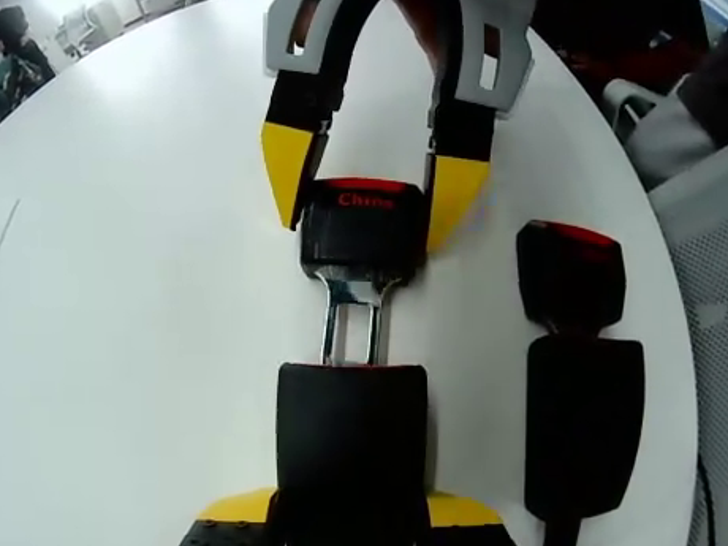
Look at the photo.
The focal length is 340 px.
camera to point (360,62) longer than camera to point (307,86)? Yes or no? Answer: yes
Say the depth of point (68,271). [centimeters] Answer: Roughly 15.8 cm.
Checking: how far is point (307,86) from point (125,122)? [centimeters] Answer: It comes to 21.8 cm.
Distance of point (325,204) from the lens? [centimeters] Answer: Roughly 13.6 cm.
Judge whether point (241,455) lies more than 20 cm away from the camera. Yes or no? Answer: no
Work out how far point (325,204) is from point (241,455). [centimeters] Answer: My estimate is 11.0 cm.
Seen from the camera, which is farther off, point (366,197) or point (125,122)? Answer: Point (125,122) is further.
